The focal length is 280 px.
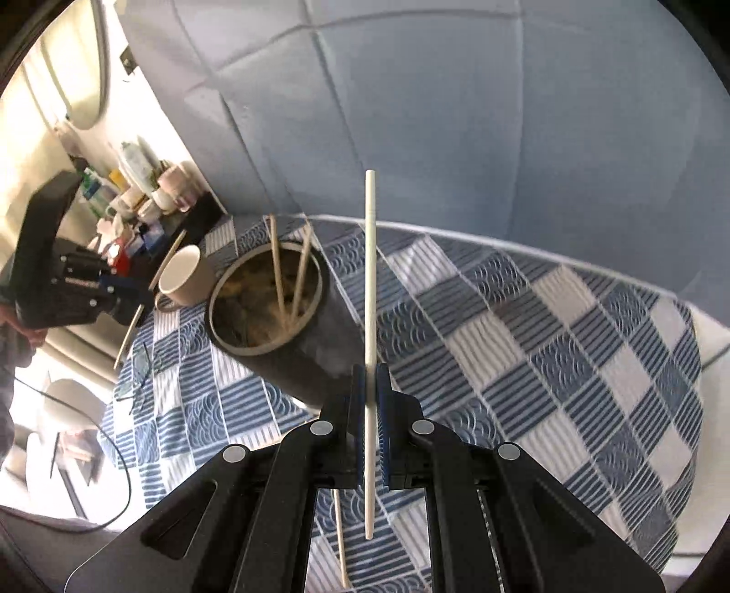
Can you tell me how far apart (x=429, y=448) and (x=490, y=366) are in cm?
25.9

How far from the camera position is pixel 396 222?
1.412 feet

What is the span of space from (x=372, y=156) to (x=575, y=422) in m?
0.413

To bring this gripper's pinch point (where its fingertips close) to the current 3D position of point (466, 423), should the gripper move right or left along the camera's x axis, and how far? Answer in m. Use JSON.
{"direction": "right", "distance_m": 0.108}

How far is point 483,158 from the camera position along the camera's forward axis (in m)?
0.271

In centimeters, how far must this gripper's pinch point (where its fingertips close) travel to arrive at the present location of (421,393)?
18.9

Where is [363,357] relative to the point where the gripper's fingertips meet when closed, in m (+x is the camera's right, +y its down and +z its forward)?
(-0.002, 0.019, 0.156)

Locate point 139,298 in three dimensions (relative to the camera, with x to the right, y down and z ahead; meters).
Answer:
(-0.225, -0.005, 0.215)

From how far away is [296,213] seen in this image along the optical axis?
50.3 centimetres

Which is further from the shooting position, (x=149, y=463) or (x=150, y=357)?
(x=150, y=357)

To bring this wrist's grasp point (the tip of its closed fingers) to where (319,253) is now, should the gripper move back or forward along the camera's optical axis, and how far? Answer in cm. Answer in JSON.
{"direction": "forward", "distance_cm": 8.1}

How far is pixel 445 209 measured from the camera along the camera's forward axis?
0.365 meters

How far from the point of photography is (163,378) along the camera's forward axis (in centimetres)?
37.3

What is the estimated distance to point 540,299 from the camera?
32.0 cm

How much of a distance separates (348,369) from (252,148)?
15.10 inches

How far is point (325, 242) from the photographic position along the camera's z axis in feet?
1.483

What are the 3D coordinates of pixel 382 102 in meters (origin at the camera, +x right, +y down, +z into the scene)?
(0.020, -0.225, 0.257)

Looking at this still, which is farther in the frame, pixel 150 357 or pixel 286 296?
pixel 150 357

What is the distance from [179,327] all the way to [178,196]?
300 millimetres

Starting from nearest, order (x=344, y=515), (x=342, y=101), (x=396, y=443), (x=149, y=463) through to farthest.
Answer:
(x=396, y=443)
(x=344, y=515)
(x=342, y=101)
(x=149, y=463)

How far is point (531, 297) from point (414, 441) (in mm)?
329

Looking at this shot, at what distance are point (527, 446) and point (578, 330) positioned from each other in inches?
6.46

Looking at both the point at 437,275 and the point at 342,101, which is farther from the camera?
the point at 437,275

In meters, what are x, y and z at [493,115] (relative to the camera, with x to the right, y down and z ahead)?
(0.133, -0.194, 0.218)

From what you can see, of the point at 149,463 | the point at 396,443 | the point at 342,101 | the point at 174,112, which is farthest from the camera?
the point at 174,112

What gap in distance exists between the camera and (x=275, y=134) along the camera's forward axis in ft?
1.142

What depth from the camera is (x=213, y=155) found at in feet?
1.407
